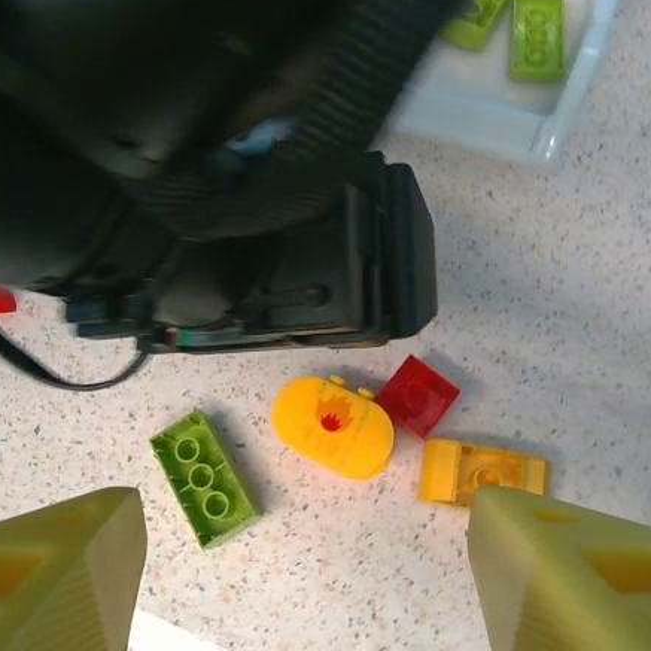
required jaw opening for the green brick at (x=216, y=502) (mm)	33
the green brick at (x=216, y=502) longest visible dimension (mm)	64
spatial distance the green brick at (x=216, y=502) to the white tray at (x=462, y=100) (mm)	257
